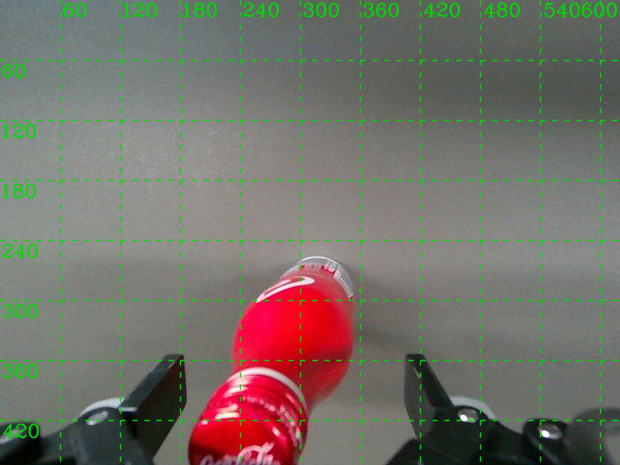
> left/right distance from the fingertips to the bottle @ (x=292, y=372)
Right by 0.3 centimeters
